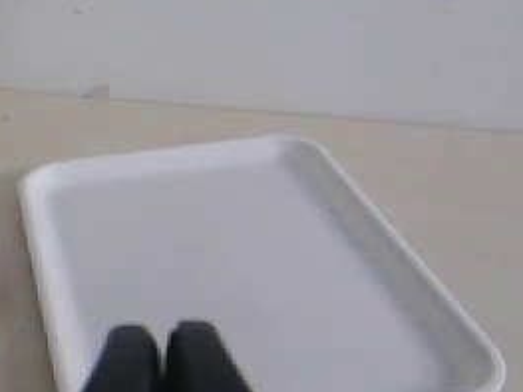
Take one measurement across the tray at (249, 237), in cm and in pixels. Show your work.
Real size ≈ 20.1 cm
Edges: (44, 317), (427, 270)
Size in the image = √((427 - 44)² + (317 - 270)²) = 386 px
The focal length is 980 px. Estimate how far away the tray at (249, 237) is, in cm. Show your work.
Distance from the camera = focal length · real size / size in the image = 980 · 20.1 / 386 = 51.0 cm
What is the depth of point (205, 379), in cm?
10.0
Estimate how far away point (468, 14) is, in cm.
65.1
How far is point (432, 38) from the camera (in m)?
0.664
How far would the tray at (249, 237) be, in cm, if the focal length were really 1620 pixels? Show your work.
Distance from the camera = focal length · real size / size in the image = 1620 · 20.1 / 386 = 84.4 cm
